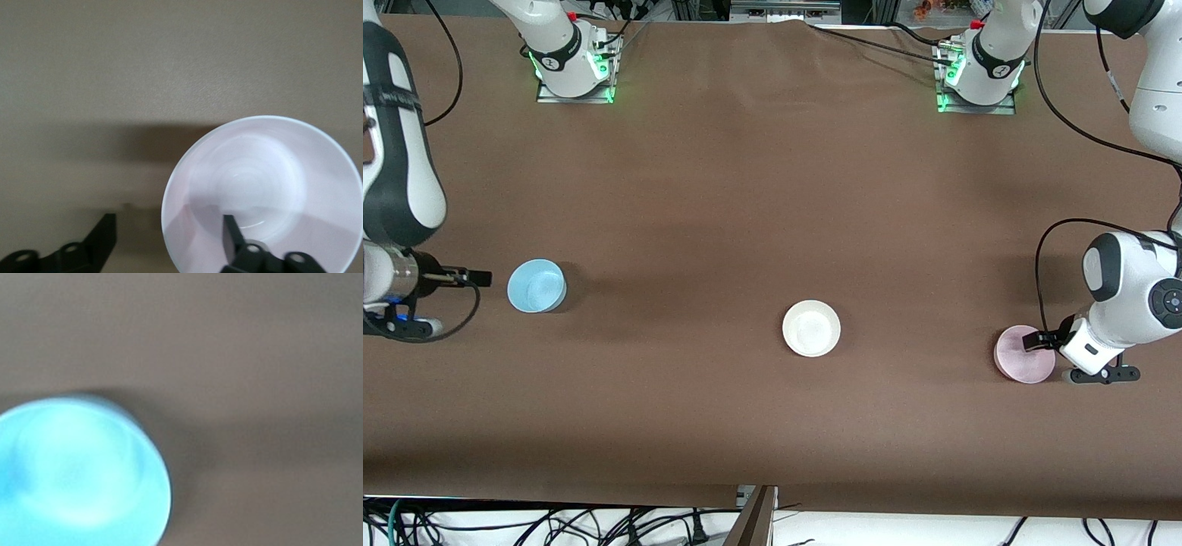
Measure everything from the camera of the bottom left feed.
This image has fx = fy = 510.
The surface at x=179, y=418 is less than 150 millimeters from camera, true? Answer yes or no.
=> No.
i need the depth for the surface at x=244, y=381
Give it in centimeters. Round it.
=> That's 32 centimeters.
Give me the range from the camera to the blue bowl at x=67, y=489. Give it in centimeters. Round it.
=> I'd estimate 33 centimeters.
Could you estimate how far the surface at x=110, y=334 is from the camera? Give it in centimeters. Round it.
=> I'd estimate 30 centimeters.
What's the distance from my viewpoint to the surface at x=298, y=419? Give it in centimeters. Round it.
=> It's about 33 centimeters away.
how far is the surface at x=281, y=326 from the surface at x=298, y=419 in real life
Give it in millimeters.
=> About 62 millimeters.
